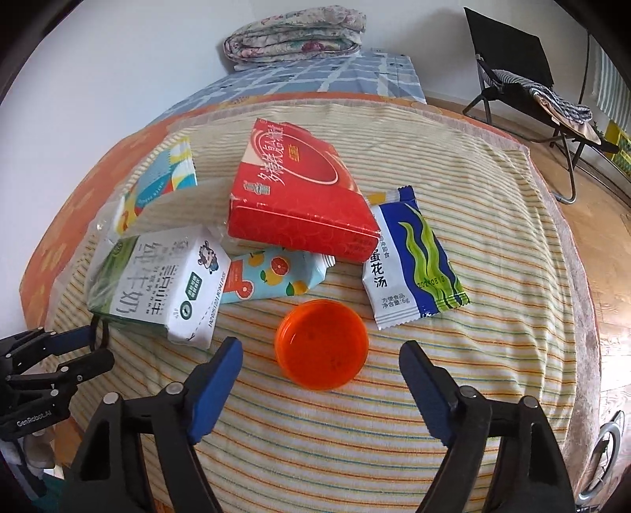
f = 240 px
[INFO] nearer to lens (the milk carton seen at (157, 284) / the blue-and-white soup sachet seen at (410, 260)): the milk carton
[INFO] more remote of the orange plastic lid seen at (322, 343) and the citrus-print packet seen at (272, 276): the citrus-print packet
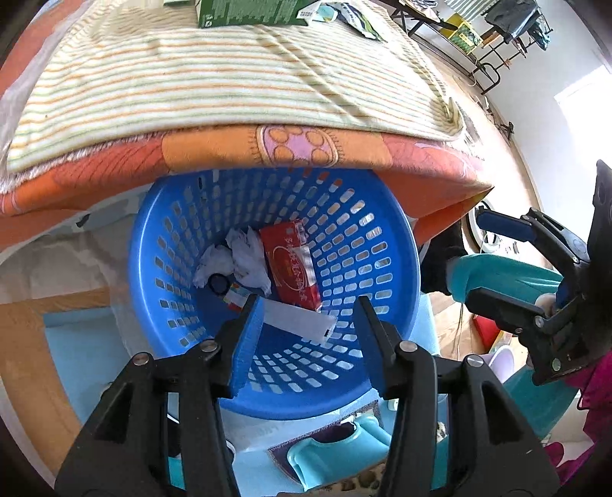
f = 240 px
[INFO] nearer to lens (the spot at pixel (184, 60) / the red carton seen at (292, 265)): the spot at pixel (184, 60)
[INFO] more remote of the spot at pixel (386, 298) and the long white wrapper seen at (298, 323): the long white wrapper seen at (298, 323)
